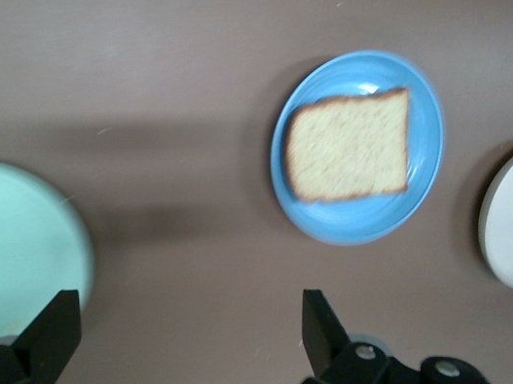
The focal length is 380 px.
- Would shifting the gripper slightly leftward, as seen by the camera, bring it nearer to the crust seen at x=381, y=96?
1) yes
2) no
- 2
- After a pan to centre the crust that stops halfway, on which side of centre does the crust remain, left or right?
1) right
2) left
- 1
